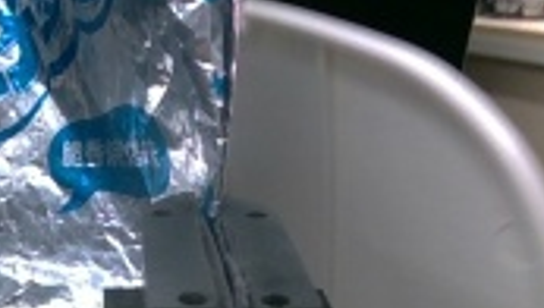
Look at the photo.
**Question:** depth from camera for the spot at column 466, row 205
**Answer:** It's 13.0 cm away.

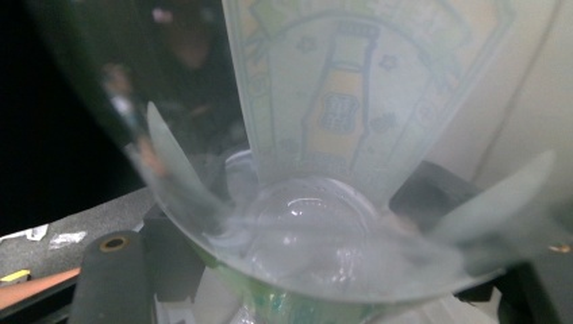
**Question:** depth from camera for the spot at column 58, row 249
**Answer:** It's 135.1 cm away.

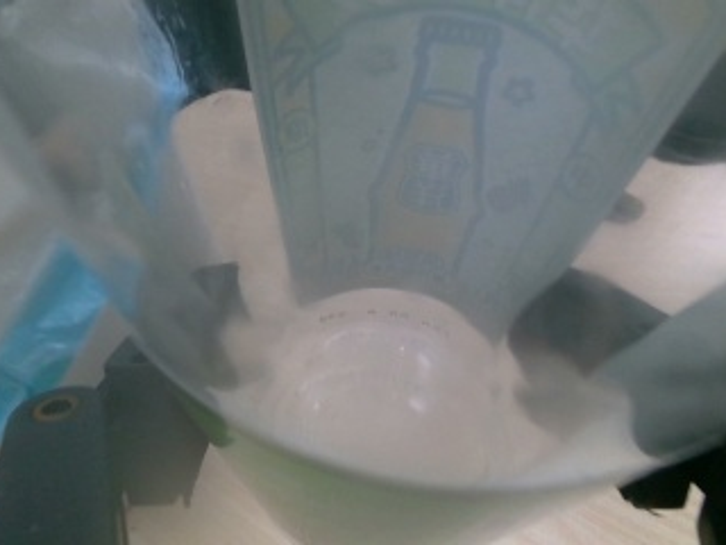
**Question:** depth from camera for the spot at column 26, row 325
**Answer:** It's 16.8 cm away.

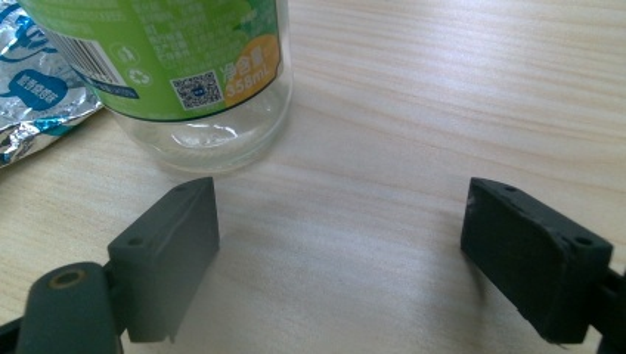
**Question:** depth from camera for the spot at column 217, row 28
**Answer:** It's 6.8 cm away.

